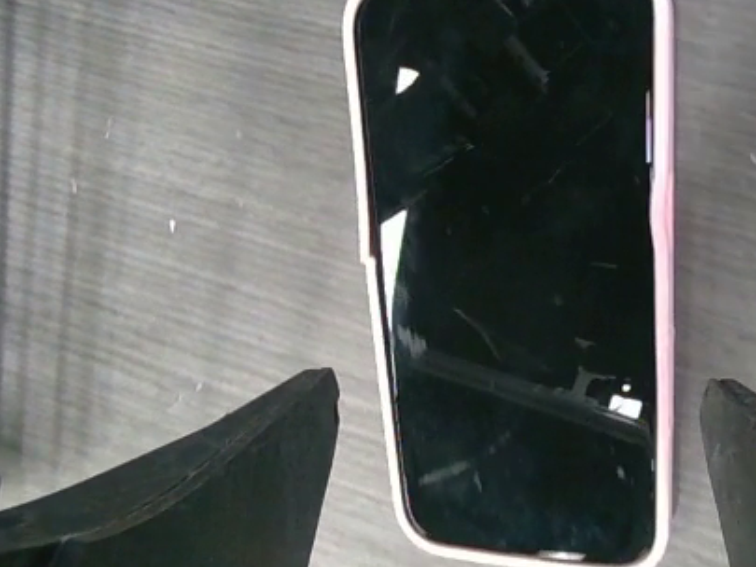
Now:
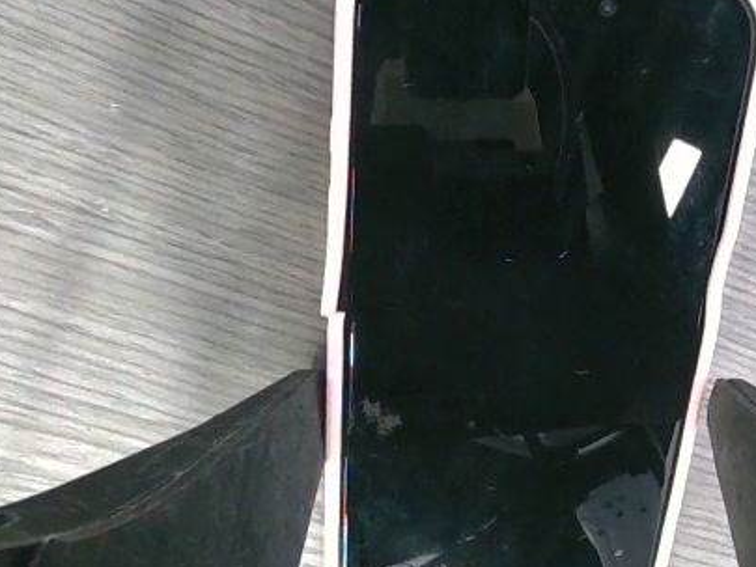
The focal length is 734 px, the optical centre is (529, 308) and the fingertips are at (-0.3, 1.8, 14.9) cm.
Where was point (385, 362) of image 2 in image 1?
[410, 297]
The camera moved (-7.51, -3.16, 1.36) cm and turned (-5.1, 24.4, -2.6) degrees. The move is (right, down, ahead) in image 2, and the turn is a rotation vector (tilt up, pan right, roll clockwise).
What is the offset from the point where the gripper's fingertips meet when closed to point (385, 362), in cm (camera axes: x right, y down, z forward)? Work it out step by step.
Match in image 1: (410, 297)
Lens distortion: small
Corrected for the turn = (410, 297) rotated by (5.1, -24.4, 2.6) degrees = (41, 208)
Disparity in x = 41 − 385 = -344 px
Pixels from centre = 41 − 529 = -488 px
Depth = (focal length × move right − pixels from centre × move ahead) ÷ disparity = (734 × (-7.51) − (-488) × 1.36) ÷ (-344) = (-5512.34 − (-663.68)) ÷ (-344) = -4848.66 ÷ (-344) = 14.1 cm
Right of the camera = (x − centre x) × depth ÷ focal length = (385 − 529) × 14.1 ÷ 734 = -2.8 cm
Down from the camera = (y − centre y) × depth ÷ focal length = (362 − 308) × 14.1 ÷ 734 = 1.0 cm
From the fingertips = (right, down, depth) − fingertips = (-2.8, 1.0, 14.1) − (-0.3, 1.8, 14.9) = (-2.5, -0.8, -0.8) cm
Between the fingers? maybe
